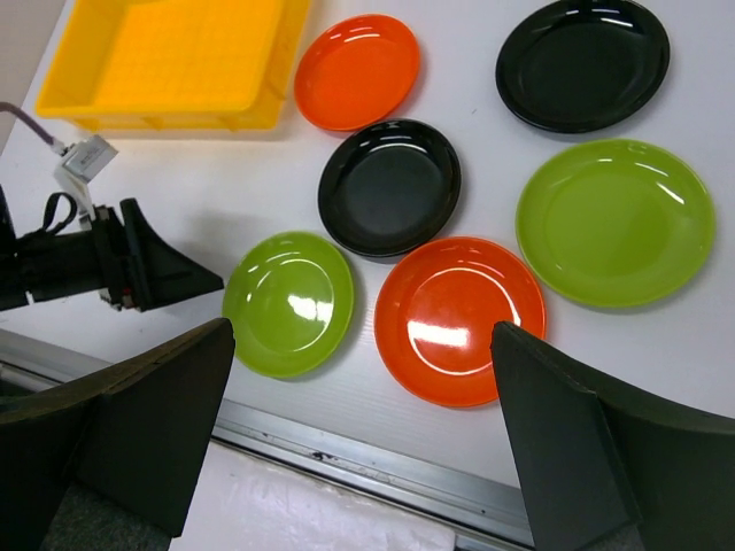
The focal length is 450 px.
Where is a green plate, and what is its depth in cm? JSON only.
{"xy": [616, 217], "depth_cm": 38.7}
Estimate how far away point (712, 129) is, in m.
0.39
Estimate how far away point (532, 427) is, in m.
0.11
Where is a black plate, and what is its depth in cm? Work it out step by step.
Position in the image: (586, 62)
Edge pixels: (496, 66), (667, 66)
Apparent span = 667 - 496 = 171 px
True span ≈ 15.1 cm
Distance = focal length × true span / apparent span = 450 × 15.1 / 171 = 39.7 cm
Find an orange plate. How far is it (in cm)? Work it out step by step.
Position in the image: (457, 286)
Edge pixels: (404, 387), (507, 251)
Apparent span = √((507 - 404)² + (387 - 251)²) = 171 px
True span ≈ 15.1 cm
Distance = focal length × true span / apparent span = 450 × 15.1 / 171 = 39.7 cm
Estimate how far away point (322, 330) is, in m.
0.45
